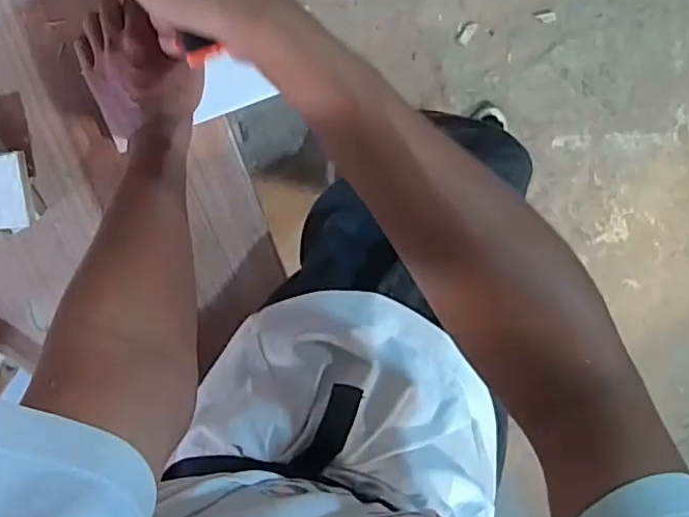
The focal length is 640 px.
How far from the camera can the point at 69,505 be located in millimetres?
189

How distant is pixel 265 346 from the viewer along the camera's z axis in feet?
1.601

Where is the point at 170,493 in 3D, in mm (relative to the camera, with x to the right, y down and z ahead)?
(-94, 139, 344)

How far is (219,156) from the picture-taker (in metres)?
0.566

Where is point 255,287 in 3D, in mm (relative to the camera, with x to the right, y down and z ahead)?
(-86, 29, 621)

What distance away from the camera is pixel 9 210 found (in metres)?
0.508

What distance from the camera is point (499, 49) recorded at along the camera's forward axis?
1.322m

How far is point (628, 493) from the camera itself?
25.4 centimetres

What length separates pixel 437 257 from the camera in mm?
316

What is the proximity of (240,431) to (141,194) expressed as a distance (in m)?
0.186

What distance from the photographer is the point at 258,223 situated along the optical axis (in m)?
0.599

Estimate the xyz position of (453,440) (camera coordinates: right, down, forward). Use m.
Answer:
(0.100, 0.159, 0.542)

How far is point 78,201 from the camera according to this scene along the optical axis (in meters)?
0.563
